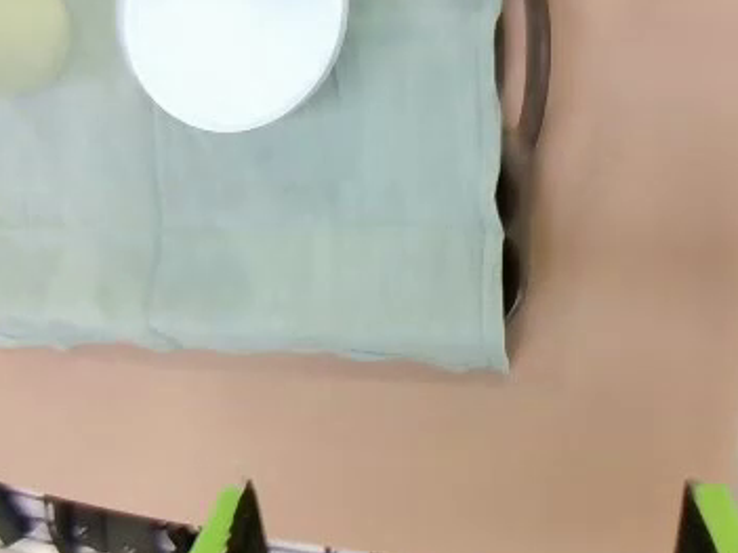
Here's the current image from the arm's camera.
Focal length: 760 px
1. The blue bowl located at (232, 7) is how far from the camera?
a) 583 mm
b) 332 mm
b
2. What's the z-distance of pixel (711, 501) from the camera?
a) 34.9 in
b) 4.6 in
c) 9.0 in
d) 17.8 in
b
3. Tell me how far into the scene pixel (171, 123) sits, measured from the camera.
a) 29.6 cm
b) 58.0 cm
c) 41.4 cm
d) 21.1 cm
c
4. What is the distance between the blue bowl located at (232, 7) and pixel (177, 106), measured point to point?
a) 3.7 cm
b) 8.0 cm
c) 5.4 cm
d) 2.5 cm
c
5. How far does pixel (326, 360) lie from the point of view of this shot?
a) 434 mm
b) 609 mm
a
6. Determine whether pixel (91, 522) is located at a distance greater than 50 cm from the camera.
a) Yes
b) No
a
